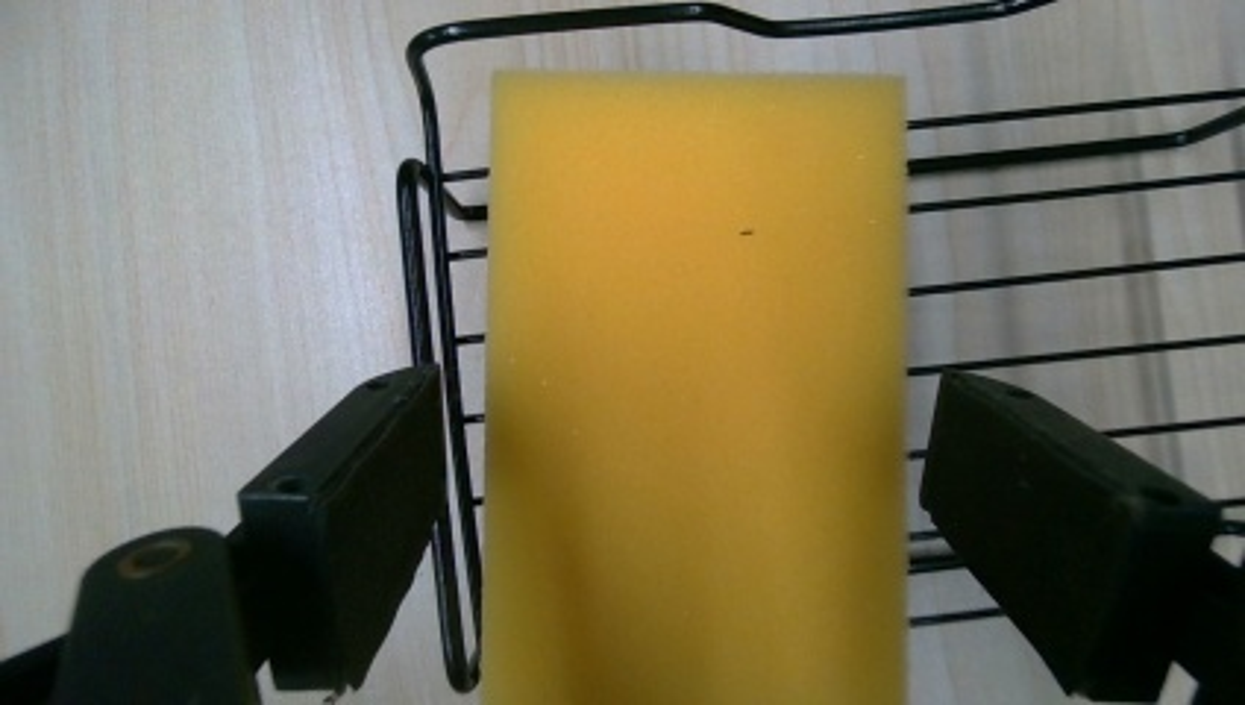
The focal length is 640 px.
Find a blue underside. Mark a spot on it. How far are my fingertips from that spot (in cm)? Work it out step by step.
Where the fingertips would meet: at (672, 389), depth: about 11.2 cm
Blue underside: at (700, 383), depth: about 10.4 cm
Ahead = object depth - fingertip depth = 10.4 - 11.2 = -0.8 cm
Right of the fingertips: about 0.4 cm
Down from the fingertips: about -0.1 cm
Straight-line distance = sqrt(ahead^2 + right^2 + down^2) = sqrt((-0.8)^2 + 0.4^2 + (-0.1)^2) = 0.9 cm
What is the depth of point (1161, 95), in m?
0.174
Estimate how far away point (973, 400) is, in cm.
7.9
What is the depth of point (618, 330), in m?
0.104
